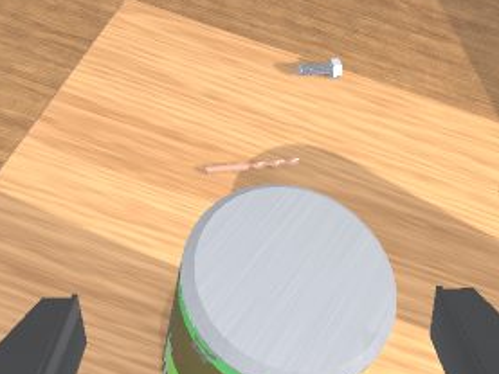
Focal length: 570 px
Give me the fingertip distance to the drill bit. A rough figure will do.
21 cm
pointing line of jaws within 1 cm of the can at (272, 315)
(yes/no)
No
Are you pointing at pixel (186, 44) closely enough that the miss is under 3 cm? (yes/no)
No
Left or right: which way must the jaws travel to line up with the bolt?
Right
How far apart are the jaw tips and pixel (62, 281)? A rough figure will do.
18 cm
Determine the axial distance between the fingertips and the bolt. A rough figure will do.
28 cm
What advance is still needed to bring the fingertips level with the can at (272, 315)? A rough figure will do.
3 cm
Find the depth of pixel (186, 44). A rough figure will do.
41 cm
